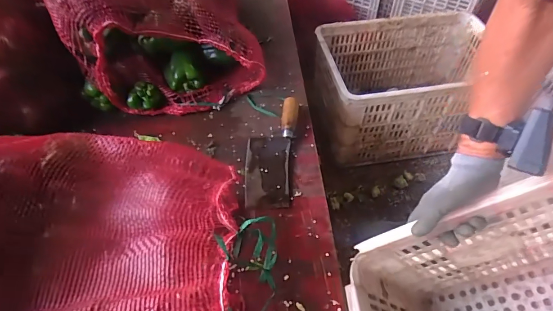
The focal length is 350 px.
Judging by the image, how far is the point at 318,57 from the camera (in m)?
1.201

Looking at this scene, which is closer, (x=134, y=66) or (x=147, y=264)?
(x=147, y=264)

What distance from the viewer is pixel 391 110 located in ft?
3.360

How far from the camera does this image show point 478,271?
666 mm

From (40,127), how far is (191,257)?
1.661 feet

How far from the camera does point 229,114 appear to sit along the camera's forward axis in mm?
802

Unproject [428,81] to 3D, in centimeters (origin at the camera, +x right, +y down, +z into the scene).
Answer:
(62.3, -30.3, 144.4)

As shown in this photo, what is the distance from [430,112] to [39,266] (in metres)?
1.022

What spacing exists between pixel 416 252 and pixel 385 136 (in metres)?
0.581

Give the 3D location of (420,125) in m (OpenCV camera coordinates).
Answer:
(0.449, -0.094, 1.096)

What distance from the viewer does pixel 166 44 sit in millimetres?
821

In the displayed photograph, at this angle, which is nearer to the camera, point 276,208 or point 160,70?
point 276,208

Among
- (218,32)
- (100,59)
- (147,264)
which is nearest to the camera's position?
(147,264)

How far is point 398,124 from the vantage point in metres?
1.076

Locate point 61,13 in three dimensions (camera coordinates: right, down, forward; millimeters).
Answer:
(-429, -284, 699)

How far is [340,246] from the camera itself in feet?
3.311

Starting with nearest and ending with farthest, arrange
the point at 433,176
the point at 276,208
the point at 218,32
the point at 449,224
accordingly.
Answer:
1. the point at 449,224
2. the point at 276,208
3. the point at 218,32
4. the point at 433,176

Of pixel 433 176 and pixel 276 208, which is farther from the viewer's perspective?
pixel 433 176

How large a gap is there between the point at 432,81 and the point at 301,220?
3.605 feet

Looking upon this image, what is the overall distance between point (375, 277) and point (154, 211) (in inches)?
14.89

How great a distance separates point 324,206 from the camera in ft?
2.054

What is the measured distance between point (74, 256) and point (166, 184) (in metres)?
0.154

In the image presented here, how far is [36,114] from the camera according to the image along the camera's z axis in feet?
2.363
